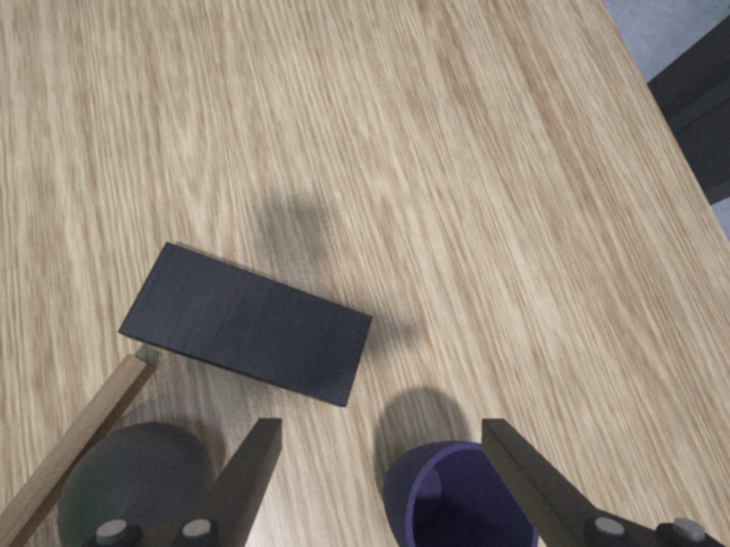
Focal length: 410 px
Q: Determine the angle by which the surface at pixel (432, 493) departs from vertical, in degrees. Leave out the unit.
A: 90
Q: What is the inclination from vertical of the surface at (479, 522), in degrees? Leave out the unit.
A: 10
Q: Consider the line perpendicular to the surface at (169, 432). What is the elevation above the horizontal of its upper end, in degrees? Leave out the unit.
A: 20
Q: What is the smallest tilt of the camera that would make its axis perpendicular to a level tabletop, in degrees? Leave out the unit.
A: 23
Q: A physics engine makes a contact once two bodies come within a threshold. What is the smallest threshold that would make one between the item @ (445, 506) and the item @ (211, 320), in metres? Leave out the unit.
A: 0.042
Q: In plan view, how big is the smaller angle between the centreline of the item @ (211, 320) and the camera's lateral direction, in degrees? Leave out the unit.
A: 17
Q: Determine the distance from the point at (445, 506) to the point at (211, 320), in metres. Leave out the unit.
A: 0.184
